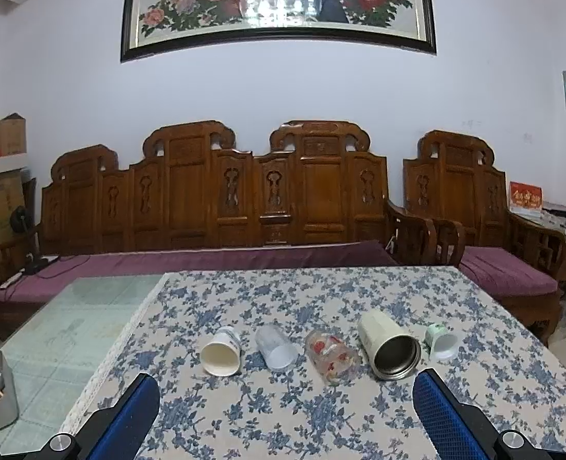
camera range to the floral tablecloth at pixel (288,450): 34.9 centimetres
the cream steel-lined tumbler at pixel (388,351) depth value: 50.2 centimetres
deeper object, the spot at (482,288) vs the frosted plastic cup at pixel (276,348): The spot at (482,288)
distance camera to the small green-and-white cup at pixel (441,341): 52.1 centimetres
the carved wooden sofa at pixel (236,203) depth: 165.1 centimetres
